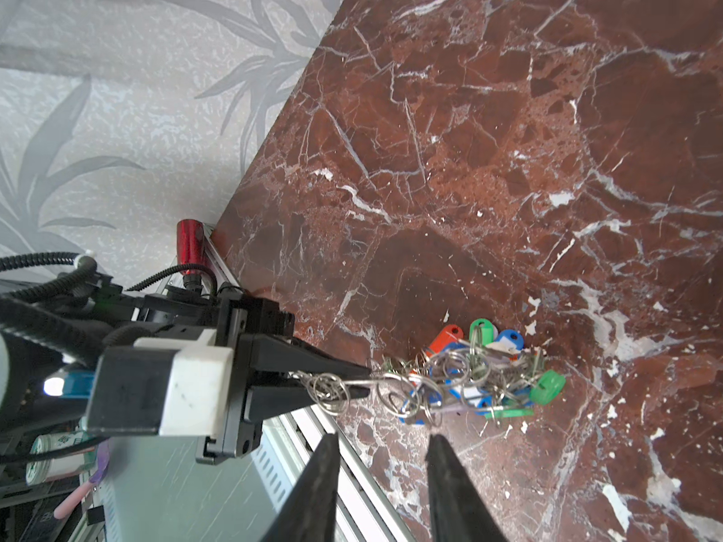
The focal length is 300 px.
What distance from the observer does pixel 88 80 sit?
51.5cm

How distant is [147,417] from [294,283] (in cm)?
35.8

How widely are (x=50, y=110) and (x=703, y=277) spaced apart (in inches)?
32.89

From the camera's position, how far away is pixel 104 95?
0.53 meters

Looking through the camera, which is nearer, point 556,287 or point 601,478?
point 601,478

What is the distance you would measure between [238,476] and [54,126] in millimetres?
586

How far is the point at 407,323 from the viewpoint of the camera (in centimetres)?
35.4

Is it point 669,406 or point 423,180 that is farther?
point 423,180

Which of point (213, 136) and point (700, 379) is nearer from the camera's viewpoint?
point (700, 379)

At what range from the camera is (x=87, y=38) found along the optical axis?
49.4 centimetres

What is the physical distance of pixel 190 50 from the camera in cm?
57.0

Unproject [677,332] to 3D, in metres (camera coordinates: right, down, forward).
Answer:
(0.244, 0.044, 0.220)

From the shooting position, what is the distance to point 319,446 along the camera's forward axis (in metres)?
0.08

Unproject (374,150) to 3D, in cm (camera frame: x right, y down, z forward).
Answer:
(2.1, -16.7, 45.3)

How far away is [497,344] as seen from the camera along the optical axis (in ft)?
0.92

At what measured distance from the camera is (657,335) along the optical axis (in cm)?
22.6

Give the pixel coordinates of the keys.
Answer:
(464, 371)

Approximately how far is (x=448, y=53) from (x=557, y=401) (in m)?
0.42
